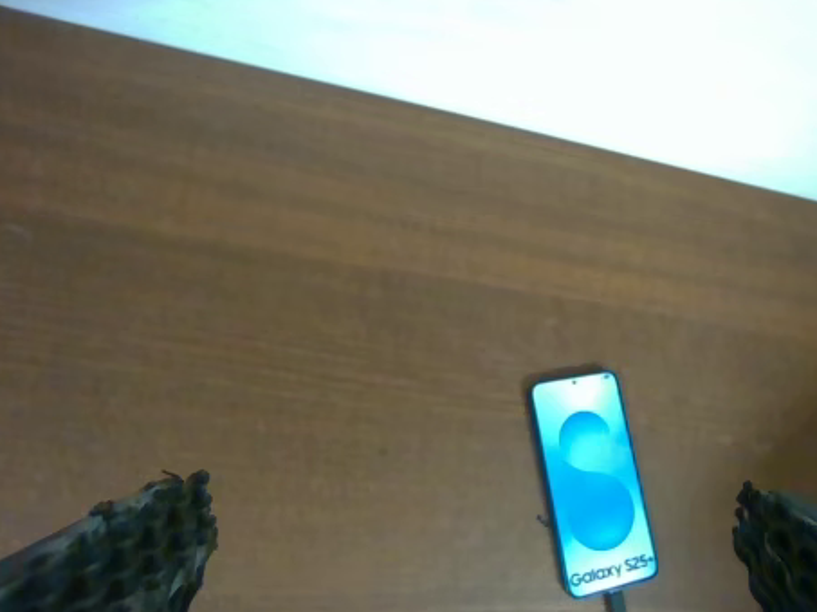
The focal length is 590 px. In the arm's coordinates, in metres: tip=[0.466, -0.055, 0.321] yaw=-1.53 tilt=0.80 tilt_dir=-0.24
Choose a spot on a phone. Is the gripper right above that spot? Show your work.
Phone: pixel (603, 533)
Where the gripper would land: (349, 496)
Error right in the picture ≈ 0.187 m
Error up in the picture ≈ -0.024 m
Picture right, in the arm's axes = (cos(yaw), sin(yaw)) = (cos(-1.53), sin(-1.53)) = (0.041, -0.999)
Picture up, in the arm's axes = (-sin(yaw), cos(yaw)) = (0.999, 0.041)
Move = error right × picture right + error up × picture up = 0.187 × (0.041, -0.999) + (-0.024) × (0.999, 0.041) = (-0.016, -0.188) m
New position = tip + move = (0.466, -0.055) + (-0.016, -0.188) = (0.450, -0.243) m
Length of the move = √((-0.016)² + (-0.188)²) = 0.189 m
Lined up (within 0.02 m)? 0.189 ≥ 0.02, so no
